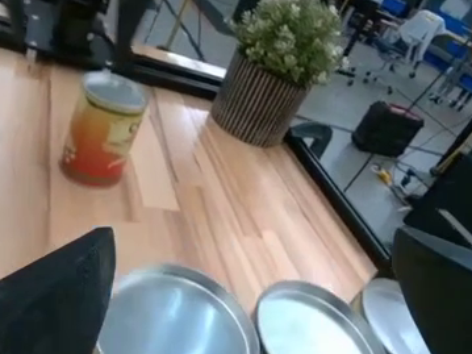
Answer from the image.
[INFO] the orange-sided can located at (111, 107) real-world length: 11.3 cm
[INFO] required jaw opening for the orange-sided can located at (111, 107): 6.0 cm
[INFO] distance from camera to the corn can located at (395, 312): 23.5 cm
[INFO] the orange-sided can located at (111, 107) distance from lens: 39.0 cm
